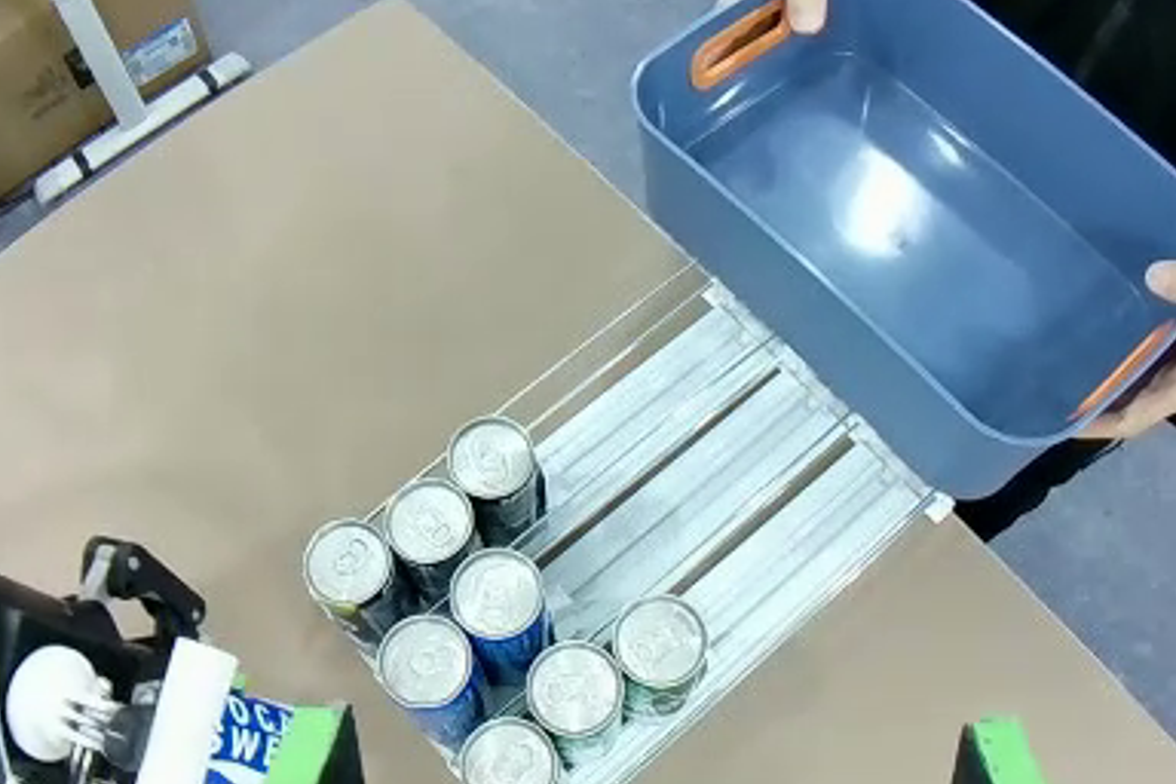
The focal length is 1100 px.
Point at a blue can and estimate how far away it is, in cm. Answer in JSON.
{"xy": [497, 601], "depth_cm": 58.7}
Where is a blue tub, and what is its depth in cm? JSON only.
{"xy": [898, 182], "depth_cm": 63.8}
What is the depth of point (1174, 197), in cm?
53.3
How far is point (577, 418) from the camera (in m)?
0.782
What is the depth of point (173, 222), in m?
0.856
